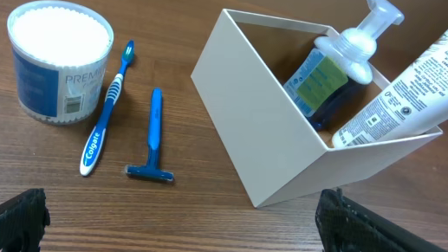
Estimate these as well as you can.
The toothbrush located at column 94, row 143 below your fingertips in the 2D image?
No.
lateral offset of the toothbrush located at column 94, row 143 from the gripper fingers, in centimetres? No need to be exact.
8 to the left
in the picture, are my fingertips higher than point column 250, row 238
Yes.
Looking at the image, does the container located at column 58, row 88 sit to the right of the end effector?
No.
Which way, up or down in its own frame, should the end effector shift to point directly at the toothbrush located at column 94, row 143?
down
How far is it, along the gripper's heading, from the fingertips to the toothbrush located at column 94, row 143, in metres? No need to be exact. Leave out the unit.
0.14
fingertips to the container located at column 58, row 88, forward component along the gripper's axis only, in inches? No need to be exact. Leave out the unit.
5
